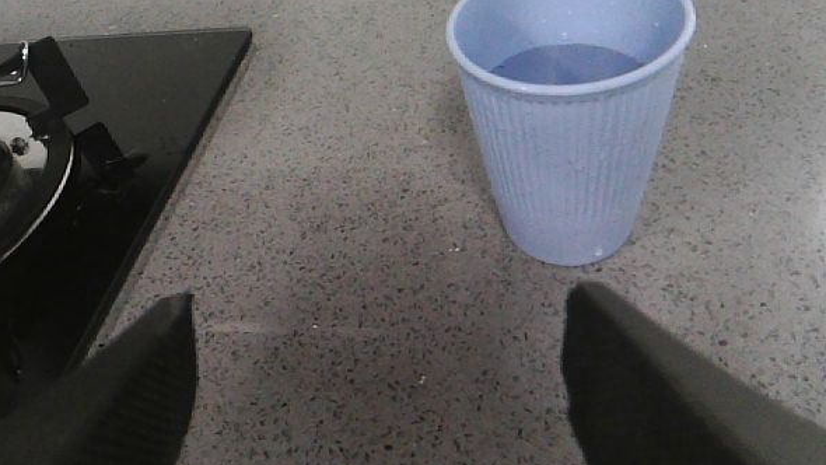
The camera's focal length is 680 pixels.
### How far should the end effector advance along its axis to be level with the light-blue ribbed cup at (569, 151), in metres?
0.116

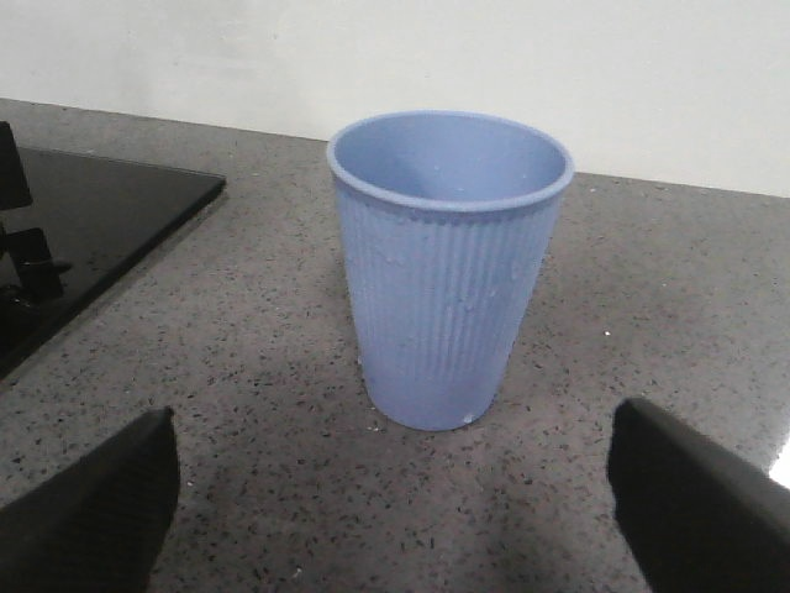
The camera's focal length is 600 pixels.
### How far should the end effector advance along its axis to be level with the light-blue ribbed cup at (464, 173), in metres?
0.135

